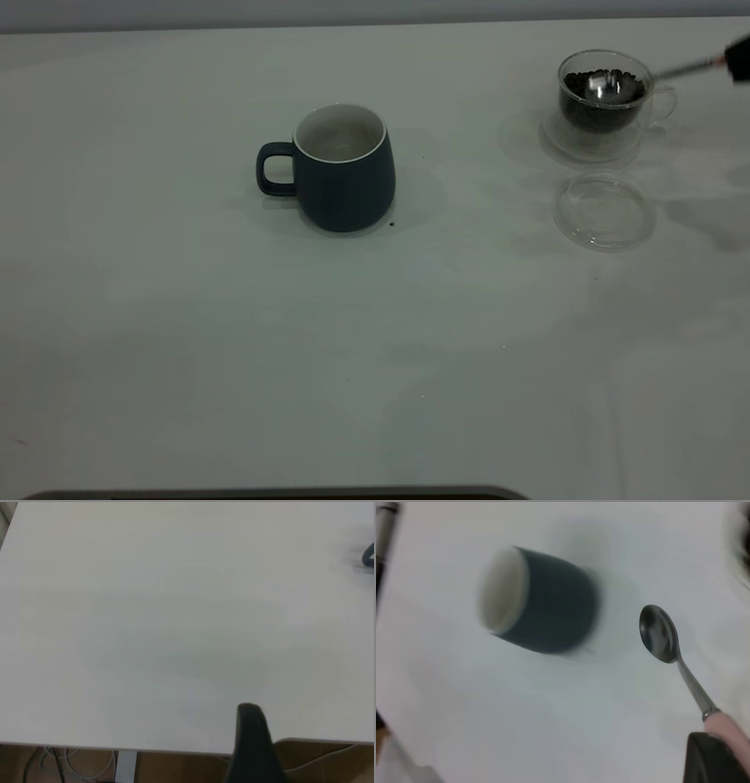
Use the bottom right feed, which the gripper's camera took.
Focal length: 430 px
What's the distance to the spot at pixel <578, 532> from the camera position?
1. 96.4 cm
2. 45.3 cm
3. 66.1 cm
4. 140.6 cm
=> 2.
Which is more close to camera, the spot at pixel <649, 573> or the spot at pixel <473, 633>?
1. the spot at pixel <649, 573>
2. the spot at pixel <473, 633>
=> 1.
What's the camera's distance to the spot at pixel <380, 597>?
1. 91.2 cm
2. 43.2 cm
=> 1.
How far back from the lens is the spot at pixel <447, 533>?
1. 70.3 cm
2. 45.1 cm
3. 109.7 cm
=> 1.
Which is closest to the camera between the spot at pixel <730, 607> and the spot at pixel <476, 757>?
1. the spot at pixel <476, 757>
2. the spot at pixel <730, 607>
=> 2.
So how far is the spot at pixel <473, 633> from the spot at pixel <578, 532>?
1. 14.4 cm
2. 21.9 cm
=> 2.
